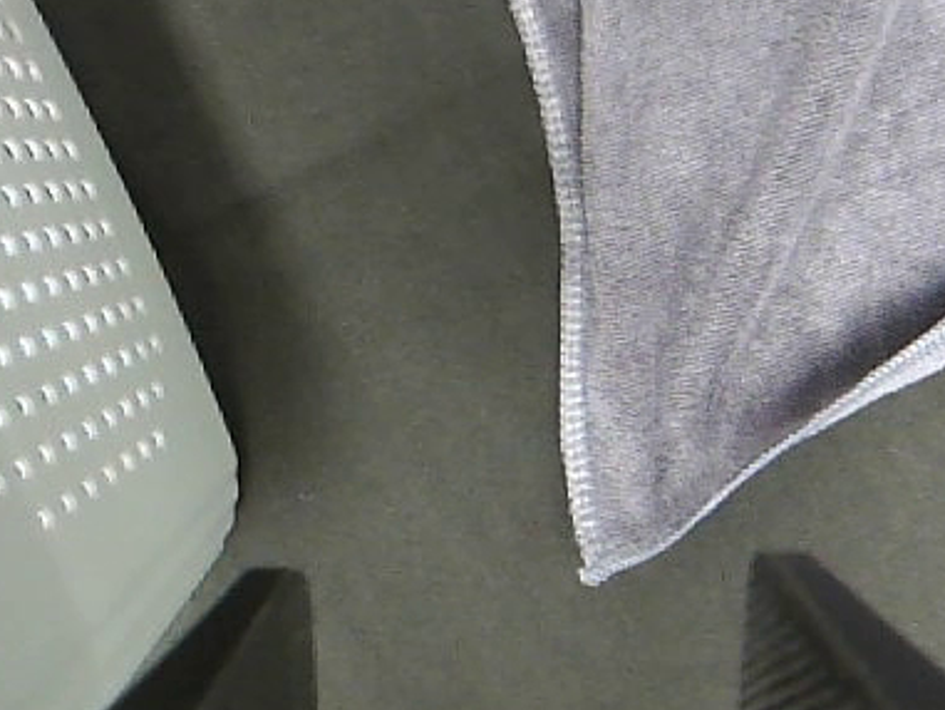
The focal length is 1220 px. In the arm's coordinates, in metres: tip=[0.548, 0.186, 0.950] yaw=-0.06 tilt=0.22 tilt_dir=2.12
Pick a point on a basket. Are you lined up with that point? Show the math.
Basket: pixel (1, 286)
Spot straight below the gripper: (600, 298)
Gap right in the image ~ -0.114 m
Gap up in the image ~ 0.015 m
Image right, in the arm's axes = (cos(yaw), sin(yaw)) = (cos(-0.06), sin(-0.06)) = (0.998, -0.060)
Image up, in the arm's axes = (-sin(yaw), cos(yaw)) = (0.060, 0.998)
Move = gap right * image right + gap up * image up = -0.114 * (0.998, -0.060) + 0.015 * (0.060, 0.998) = (-0.113, 0.022) m
New position = tip + move = (0.548, 0.186) + (-0.113, 0.022) = (0.435, 0.208) m
Distance to move = sqrt((-0.113)**2 + 0.022**2) = 0.115 m
Lined up (within 0.02 m)? 0.115 >= 0.02, so no
